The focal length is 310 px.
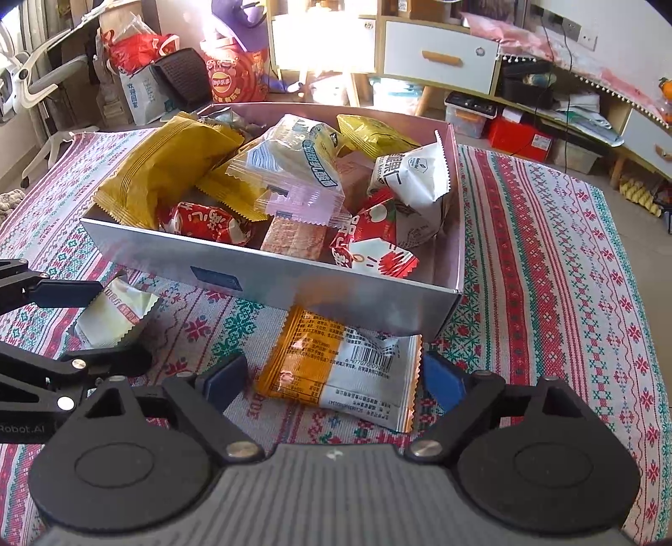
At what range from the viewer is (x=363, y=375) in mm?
140

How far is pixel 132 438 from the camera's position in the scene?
2.01 inches

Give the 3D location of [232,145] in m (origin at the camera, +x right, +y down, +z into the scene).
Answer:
(-0.079, -0.111, 0.219)

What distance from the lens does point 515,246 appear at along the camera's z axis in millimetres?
210

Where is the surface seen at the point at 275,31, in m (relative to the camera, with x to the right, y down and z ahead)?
(-0.202, -0.887, 0.810)

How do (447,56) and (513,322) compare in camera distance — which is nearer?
(513,322)

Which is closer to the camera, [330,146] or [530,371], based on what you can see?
[530,371]

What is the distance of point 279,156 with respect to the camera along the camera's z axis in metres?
0.14

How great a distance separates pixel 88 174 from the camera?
0.30 m

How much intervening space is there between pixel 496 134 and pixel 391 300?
3.552 feet

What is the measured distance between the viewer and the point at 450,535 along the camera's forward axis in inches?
1.31

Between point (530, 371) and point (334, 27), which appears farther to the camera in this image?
point (334, 27)

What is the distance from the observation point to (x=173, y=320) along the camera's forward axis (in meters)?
0.17

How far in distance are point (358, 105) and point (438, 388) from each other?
3.845ft

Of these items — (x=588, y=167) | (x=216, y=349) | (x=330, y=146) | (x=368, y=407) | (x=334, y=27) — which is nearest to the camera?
(x=368, y=407)

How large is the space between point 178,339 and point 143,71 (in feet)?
4.86

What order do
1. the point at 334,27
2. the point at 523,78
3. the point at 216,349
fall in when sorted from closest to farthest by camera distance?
the point at 216,349 < the point at 523,78 < the point at 334,27

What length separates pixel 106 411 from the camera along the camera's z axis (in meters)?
0.07

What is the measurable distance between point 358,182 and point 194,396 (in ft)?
0.53

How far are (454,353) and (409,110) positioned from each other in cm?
109.6

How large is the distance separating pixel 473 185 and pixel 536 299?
126mm

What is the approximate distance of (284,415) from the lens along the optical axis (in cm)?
13.9

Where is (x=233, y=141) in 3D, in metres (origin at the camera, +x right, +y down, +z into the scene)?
(-0.079, -0.113, 0.219)
